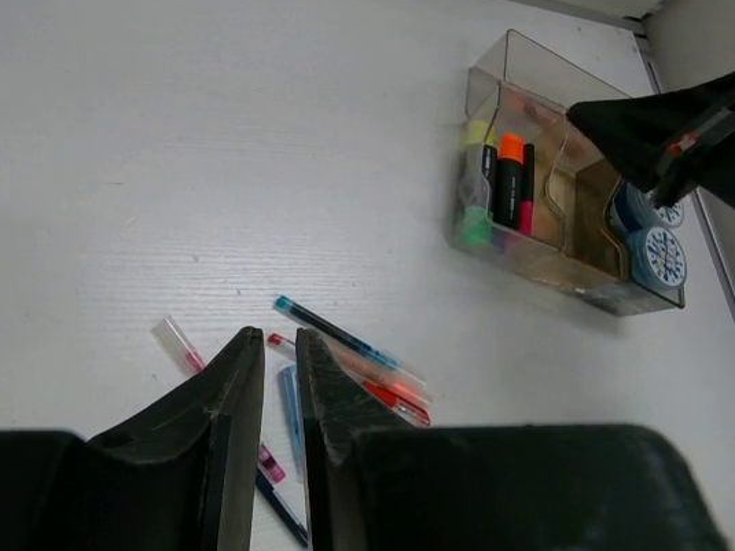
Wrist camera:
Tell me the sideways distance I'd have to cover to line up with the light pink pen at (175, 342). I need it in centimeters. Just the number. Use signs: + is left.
8
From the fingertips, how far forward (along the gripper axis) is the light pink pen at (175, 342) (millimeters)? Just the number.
124
